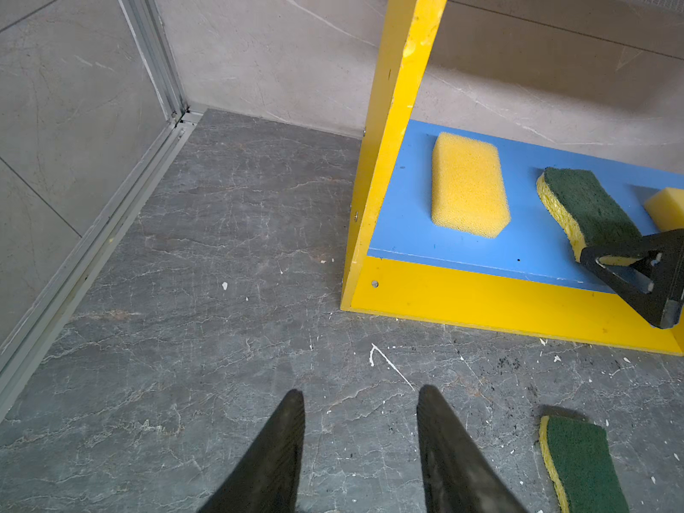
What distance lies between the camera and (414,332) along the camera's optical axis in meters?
0.376

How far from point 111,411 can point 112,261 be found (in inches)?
6.66

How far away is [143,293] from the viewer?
0.370 meters

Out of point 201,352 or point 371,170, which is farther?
point 201,352

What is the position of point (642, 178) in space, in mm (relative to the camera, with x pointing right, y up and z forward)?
(412, 100, 359)

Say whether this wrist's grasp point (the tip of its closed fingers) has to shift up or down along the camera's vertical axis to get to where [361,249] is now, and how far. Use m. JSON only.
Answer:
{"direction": "up", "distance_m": 0.053}

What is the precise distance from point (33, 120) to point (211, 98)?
277 millimetres

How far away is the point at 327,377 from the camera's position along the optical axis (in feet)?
1.117

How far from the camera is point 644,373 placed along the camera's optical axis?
37.8cm

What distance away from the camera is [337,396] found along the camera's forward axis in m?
0.332

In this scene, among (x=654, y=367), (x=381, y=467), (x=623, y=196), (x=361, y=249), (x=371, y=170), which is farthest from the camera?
(x=654, y=367)

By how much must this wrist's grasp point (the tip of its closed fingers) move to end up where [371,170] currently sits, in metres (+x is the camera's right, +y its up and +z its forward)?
(0.015, 0.104, 0.105)

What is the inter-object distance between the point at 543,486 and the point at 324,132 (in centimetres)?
58.0

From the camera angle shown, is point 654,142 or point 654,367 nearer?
point 654,367

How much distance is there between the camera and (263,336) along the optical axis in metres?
0.357

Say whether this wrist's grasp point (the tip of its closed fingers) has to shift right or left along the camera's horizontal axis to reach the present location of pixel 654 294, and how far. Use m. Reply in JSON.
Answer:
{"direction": "right", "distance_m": 0.223}

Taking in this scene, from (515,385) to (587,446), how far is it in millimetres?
83

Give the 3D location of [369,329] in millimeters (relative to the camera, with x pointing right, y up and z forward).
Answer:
(37, -87, 372)

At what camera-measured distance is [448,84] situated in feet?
1.572

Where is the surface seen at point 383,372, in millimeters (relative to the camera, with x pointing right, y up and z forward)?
(52, -129, 348)

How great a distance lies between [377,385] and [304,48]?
1.628ft

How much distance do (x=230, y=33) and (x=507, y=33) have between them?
443 mm

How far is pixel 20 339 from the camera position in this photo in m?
0.379

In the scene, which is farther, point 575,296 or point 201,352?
point 575,296

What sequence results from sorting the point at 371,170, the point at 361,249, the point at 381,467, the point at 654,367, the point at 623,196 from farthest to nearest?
the point at 654,367 > the point at 623,196 > the point at 381,467 > the point at 361,249 > the point at 371,170

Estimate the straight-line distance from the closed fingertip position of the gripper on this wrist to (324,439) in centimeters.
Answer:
25.3

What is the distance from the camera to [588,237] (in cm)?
26.7
